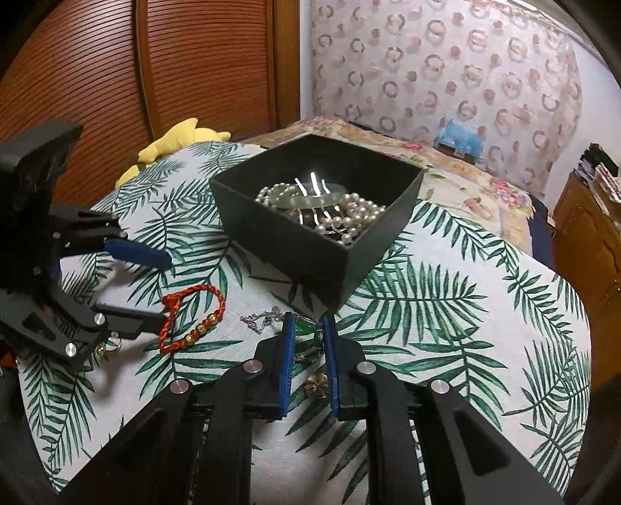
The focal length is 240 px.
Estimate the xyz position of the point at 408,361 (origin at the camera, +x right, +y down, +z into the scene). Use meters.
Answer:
(0.061, 0.061, 0.130)

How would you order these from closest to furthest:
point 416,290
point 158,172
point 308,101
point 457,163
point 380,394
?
1. point 380,394
2. point 416,290
3. point 158,172
4. point 457,163
5. point 308,101

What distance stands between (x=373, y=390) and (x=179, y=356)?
0.126 m

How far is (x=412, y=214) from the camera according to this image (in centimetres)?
22.6

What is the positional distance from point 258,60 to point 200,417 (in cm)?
138.9

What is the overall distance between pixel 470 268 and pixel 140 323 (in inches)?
10.02

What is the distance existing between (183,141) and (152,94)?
14.49 inches

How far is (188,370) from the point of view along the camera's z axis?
0.416 feet

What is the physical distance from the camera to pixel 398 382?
0.234 ft

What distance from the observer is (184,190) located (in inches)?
10.62

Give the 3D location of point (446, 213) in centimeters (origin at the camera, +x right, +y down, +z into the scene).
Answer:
(15.0, -5.3, 22.7)

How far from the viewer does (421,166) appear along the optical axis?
953 mm

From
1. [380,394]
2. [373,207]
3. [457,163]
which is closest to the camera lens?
[380,394]

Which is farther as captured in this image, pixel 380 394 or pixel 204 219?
pixel 204 219

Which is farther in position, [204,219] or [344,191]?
[204,219]

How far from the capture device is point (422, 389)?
0.069 m

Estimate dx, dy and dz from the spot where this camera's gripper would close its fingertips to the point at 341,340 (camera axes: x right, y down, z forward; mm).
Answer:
(13, -3, -30)

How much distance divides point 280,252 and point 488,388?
0.172 meters

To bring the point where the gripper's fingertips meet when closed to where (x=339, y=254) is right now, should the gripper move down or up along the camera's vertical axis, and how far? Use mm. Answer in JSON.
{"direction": "up", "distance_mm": 40}

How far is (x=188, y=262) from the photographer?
188 mm

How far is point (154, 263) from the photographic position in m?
0.170

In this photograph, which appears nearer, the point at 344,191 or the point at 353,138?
the point at 344,191

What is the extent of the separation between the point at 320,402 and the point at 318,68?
239.1 centimetres

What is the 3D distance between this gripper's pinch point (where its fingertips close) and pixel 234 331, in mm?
54

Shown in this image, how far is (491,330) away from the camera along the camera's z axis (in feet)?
0.447

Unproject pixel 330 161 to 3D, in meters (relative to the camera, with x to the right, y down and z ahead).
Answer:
(0.022, -0.104, 0.232)

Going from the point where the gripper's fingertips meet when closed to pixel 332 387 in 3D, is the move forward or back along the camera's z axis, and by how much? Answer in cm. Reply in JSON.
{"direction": "back", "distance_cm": 5.5}
